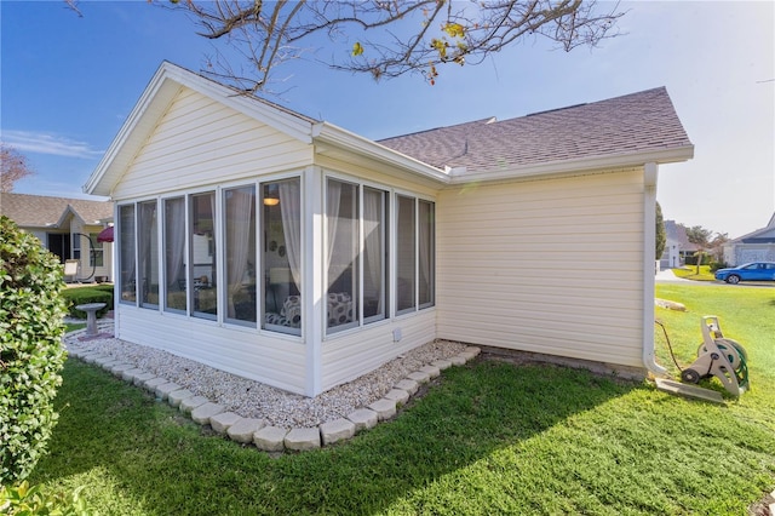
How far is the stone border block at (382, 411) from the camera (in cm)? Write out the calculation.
Opposite edges: (368, 407), (396, 407)
Physical size ≈ 30.2 cm
Size in the image = 396 − 368 = 28 px
Focal length ≈ 350 px
Distance = focal length × physical size ÷ size in the image = 350 × 30.2 ÷ 28 = 377.5 cm
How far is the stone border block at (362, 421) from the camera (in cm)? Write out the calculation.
Opposite edges: (347, 418), (377, 418)
Physical size ≈ 30.9 cm
Size in the image = 377 − 347 = 30 px
Distance = focal length × physical size ÷ size in the image = 350 × 30.9 ÷ 30 = 360.5 cm
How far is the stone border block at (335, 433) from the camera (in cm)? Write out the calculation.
Opposite edges: (321, 435), (354, 424)
Physical size ≈ 33.5 cm
Size in the image = √((354 − 321)² + (435 − 424)²) = 35 px
Distance = focal length × physical size ÷ size in the image = 350 × 33.5 ÷ 35 = 335.0 cm
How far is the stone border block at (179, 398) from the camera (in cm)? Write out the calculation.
Opposite edges: (169, 404), (188, 390)
Physical size ≈ 27.7 cm
Size in the image = √((188 − 169)² + (404 − 390)²) = 24 px
Distance = focal length × physical size ÷ size in the image = 350 × 27.7 ÷ 24 = 404.0 cm
